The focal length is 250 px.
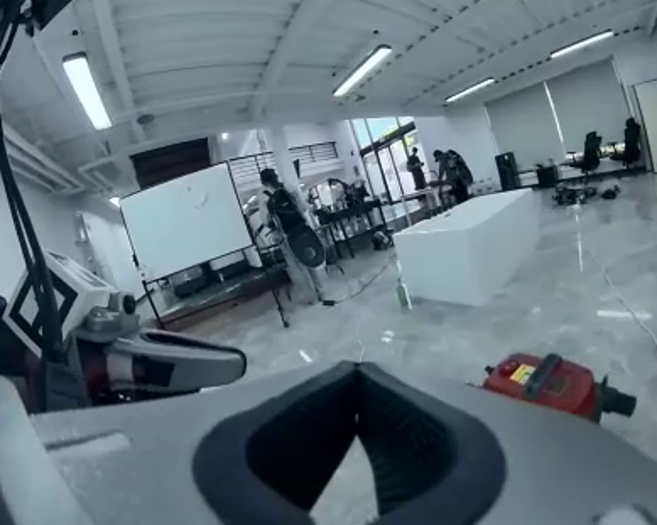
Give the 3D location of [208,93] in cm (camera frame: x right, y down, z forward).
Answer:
(-165.4, -218.8, 283.7)

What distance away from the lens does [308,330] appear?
2250 mm

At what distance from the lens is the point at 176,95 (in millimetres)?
2608

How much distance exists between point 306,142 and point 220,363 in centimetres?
517.6

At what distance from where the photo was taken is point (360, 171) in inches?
190.80

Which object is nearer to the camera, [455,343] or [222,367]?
[222,367]

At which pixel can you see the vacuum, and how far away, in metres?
(548, 382), 0.420 metres

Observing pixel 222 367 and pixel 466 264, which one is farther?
pixel 466 264

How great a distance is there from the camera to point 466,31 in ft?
8.020

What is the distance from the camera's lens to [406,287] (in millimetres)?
2187

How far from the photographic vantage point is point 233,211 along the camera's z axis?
2484mm

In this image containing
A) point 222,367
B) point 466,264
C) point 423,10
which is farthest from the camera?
point 423,10

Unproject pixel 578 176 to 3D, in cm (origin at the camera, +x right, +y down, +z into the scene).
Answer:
(556.6, -183.3, 390.3)

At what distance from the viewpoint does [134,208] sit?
2250 millimetres

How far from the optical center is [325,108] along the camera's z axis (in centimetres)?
405.5

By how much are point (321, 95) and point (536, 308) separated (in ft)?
13.961

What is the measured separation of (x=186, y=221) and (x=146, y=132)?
1.944 m

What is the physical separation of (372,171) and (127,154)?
167.24 inches
